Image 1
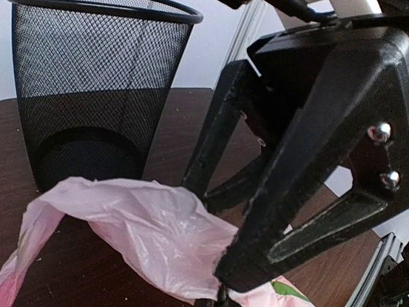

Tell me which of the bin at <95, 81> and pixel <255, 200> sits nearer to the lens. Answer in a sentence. Pixel <255, 200> sits closer.
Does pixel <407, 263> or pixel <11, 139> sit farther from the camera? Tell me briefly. Farther: pixel <11, 139>
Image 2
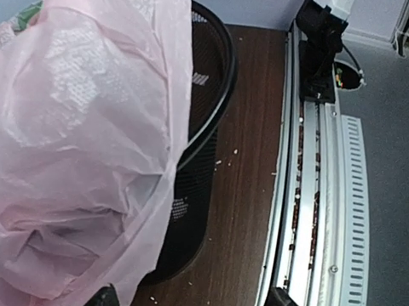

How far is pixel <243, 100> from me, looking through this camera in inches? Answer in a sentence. I'd estimate 20.2 inches.
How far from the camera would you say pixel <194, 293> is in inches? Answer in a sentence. Its depth is about 12.9 inches.
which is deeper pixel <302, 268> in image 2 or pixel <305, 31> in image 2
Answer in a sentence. Pixel <305, 31> in image 2 lies farther out.
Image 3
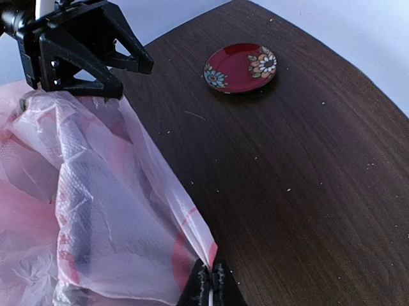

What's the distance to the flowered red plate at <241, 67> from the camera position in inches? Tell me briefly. Roughly 17.4 inches from the viewpoint.
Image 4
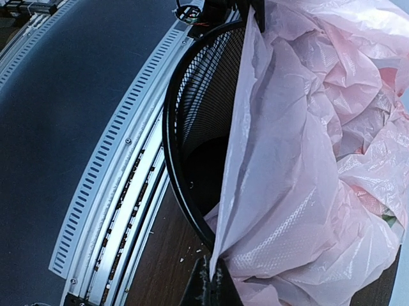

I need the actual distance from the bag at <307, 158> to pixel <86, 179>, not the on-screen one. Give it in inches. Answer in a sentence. I'd say 14.0 inches.
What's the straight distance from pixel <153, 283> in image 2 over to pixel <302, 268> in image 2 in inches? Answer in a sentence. I'd say 7.6 inches.
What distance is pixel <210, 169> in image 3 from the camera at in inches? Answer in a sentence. Pixel <210, 169> in image 3 sits about 14.5 inches away.
